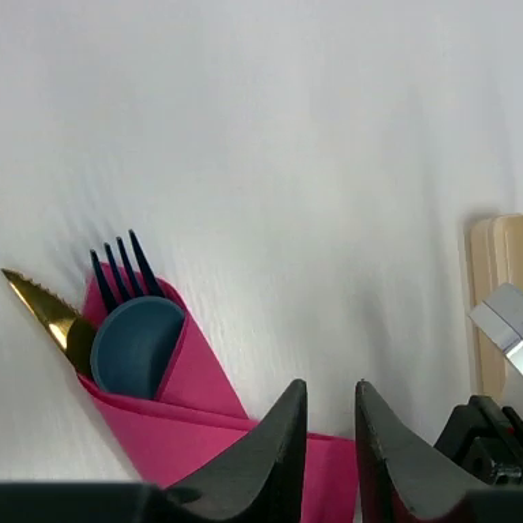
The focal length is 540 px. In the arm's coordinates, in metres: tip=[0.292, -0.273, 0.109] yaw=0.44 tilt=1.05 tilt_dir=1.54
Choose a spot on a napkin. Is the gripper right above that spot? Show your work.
Napkin: pixel (170, 435)
Where the gripper would land: (189, 375)
Error right in the image ≈ -0.007 m
Error up in the image ≈ -0.024 m
Image right, in the arm's axes = (cos(yaw), sin(yaw)) = (cos(0.44), sin(0.44)) = (0.905, 0.426)
Image up, in the arm's axes = (-sin(yaw), cos(yaw)) = (-0.426, 0.905)
Move = error right × image right + error up × image up = -0.007 × (0.905, 0.426) + (-0.024) × (-0.426, 0.905) = (0.004, -0.025) m
Goal = tip + move = (0.292, -0.273) + (0.004, -0.025) = (0.296, -0.298) m
Length of the move = √(0.004² + (-0.025)²) = 0.025 m
Lined up (within 0.02 m)? 0.025 ≥ 0.02, so no
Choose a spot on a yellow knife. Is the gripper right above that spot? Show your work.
Yellow knife: pixel (71, 333)
Where the gripper would land: (189, 375)
Error right in the image ≈ -0.045 m
Error up in the image ≈ 0.018 m
Image right, in the arm's axes = (cos(yaw), sin(yaw)) = (cos(0.44), sin(0.44)) = (0.905, 0.426)
Image up, in the arm's axes = (-sin(yaw), cos(yaw)) = (-0.426, 0.905)
Move = error right × image right + error up × image up = -0.045 × (0.905, 0.426) + 0.018 × (-0.426, 0.905) = (-0.048, -0.003) m
Goal = tip + move = (0.292, -0.273) + (-0.048, -0.003) = (0.244, -0.276) m
Length of the move = √((-0.048)² + (-0.003)²) = 0.048 m
Lined up (within 0.02 m)? 0.048 ≥ 0.02, so no
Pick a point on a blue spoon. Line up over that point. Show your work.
Blue spoon: pixel (135, 341)
Where the gripper would land: (189, 375)
Error right in the image ≈ -0.023 m
Error up in the image ≈ 0.014 m
Image right, in the arm's axes = (cos(yaw), sin(yaw)) = (cos(0.44), sin(0.44)) = (0.905, 0.426)
Image up, in the arm's axes = (-sin(yaw), cos(yaw)) = (-0.426, 0.905)
Move = error right × image right + error up × image up = -0.023 × (0.905, 0.426) + 0.014 × (-0.426, 0.905) = (-0.027, 0.003) m
Goal = tip + move = (0.292, -0.273) + (-0.027, 0.003) = (0.265, -0.270) m
Length of the move = √((-0.027)² + 0.003²) = 0.027 m
Lined up before the move (within 0.02 m)? 0.027 ≥ 0.02, so no
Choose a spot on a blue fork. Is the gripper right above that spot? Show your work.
Blue fork: pixel (153, 289)
Where the gripper would land: (189, 375)
Error right in the image ≈ -0.015 m
Error up in the image ≈ 0.035 m
Image right, in the arm's axes = (cos(yaw), sin(yaw)) = (cos(0.44), sin(0.44)) = (0.905, 0.426)
Image up, in the arm's axes = (-sin(yaw), cos(yaw)) = (-0.426, 0.905)
Move = error right × image right + error up × image up = -0.015 × (0.905, 0.426) + 0.035 × (-0.426, 0.905) = (-0.028, 0.025) m
Goal = tip + move = (0.292, -0.273) + (-0.028, 0.025) = (0.264, -0.248) m
Length of the move = √((-0.028)² + 0.025²) = 0.038 m
Lined up (within 0.02 m)? 0.038 ≥ 0.02, so no
